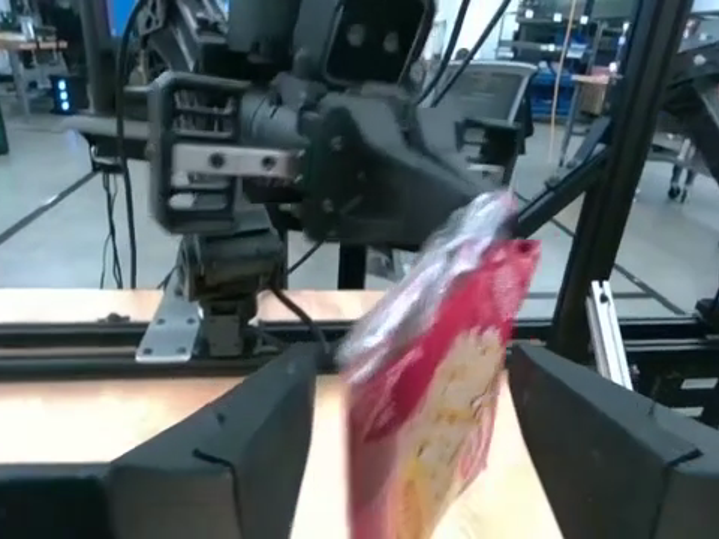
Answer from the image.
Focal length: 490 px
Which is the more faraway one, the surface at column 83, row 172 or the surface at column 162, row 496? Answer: surface at column 83, row 172
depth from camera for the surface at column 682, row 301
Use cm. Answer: 254.0
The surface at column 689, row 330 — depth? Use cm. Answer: 58.6
